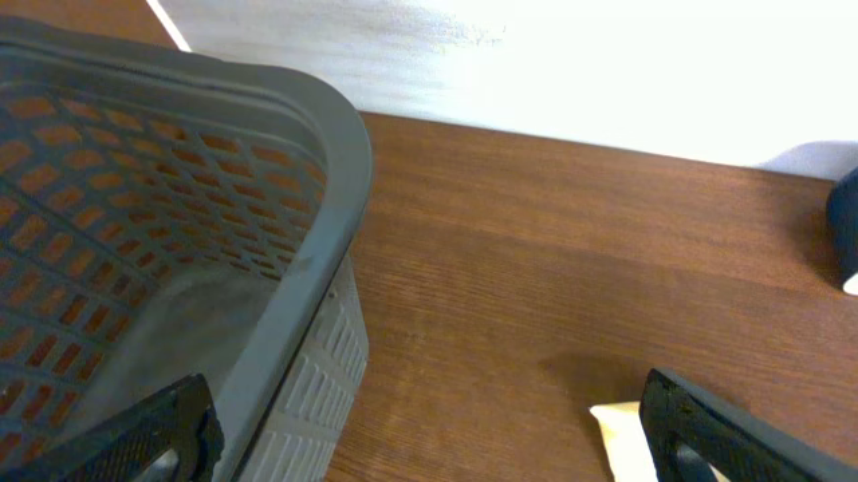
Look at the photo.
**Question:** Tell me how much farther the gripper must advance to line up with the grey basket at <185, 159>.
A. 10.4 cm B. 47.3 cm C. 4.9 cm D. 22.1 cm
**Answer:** D.

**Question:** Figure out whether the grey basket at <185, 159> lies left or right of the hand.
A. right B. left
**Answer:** B.

